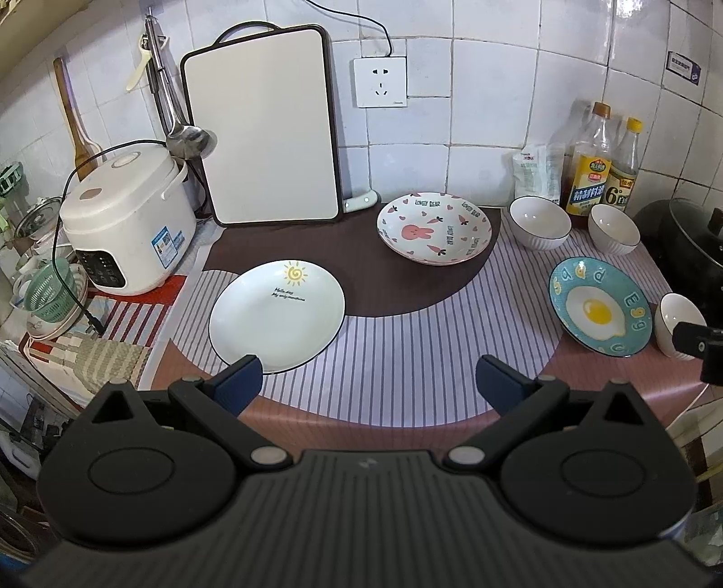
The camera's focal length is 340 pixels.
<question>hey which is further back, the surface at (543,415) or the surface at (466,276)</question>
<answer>surface at (466,276)</answer>
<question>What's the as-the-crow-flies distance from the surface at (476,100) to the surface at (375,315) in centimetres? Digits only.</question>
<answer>41</answer>
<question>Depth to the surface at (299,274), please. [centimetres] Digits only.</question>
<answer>53</answer>
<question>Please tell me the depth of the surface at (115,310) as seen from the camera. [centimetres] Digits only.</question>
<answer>53</answer>
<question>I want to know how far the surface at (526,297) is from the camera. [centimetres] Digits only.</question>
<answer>49</answer>
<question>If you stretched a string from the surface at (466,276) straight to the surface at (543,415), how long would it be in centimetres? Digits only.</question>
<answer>47</answer>
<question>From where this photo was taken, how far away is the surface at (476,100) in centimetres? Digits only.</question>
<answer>52</answer>
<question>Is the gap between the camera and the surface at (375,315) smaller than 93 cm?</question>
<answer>yes</answer>
